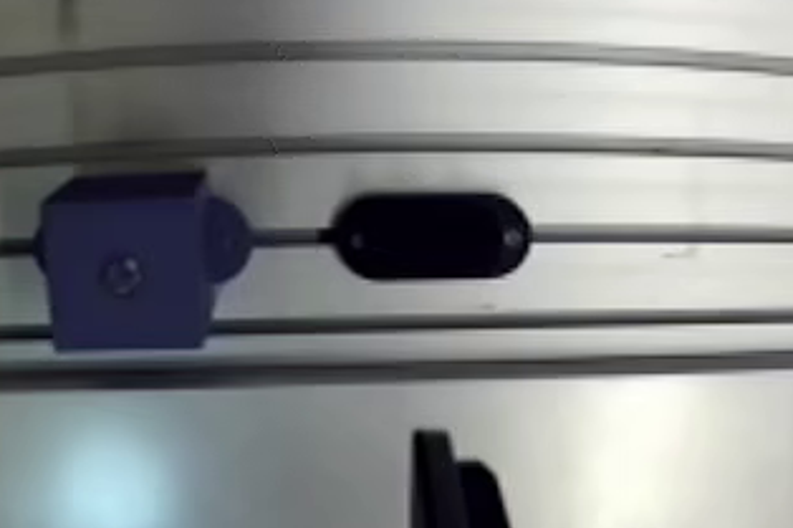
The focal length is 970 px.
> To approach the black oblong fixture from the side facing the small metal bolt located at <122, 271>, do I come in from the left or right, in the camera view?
Left
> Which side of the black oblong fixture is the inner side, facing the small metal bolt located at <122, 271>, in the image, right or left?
Left
